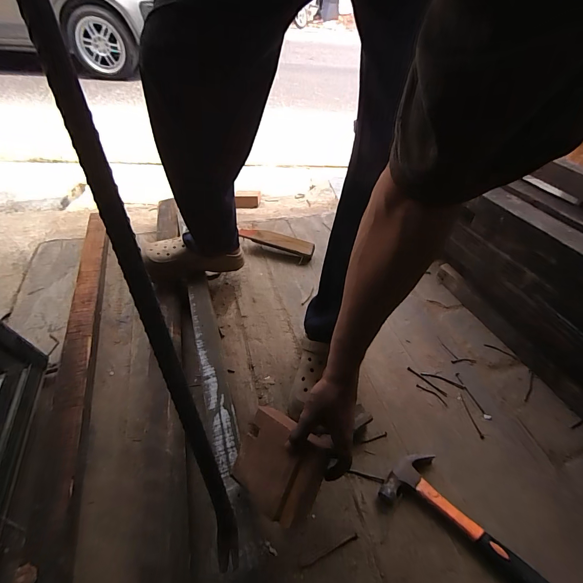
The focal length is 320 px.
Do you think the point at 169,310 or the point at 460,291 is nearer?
the point at 169,310

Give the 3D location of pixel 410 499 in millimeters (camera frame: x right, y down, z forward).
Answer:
(211, 367, 569)

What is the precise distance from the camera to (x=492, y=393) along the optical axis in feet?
2.43

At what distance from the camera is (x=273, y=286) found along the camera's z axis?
0.95 meters

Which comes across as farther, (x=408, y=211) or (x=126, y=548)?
(x=126, y=548)

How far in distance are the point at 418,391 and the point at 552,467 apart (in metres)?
0.27

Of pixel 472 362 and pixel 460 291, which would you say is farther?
pixel 460 291

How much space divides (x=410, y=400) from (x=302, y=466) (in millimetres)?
390

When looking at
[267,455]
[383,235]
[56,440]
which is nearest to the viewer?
[383,235]

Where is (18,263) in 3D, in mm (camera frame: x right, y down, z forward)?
(-805, -82, 952)

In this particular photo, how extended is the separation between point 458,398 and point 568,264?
1.185ft

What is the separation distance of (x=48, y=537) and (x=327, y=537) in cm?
41.6

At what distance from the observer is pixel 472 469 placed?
2.055ft

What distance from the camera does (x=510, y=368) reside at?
2.623 feet

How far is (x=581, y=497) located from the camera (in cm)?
61.2

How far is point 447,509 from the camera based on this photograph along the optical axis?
0.56 metres

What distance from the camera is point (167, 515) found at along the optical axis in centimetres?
50.1

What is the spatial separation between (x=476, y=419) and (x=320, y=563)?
42.9 cm

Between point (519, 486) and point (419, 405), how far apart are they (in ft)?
0.71

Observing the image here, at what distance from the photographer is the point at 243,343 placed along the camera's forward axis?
79.7 centimetres

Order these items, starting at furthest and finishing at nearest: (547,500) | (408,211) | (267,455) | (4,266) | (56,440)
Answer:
(4,266)
(547,500)
(56,440)
(267,455)
(408,211)

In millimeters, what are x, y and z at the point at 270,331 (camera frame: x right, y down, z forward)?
(-54, 103, 832)

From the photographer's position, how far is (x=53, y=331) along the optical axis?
0.78m
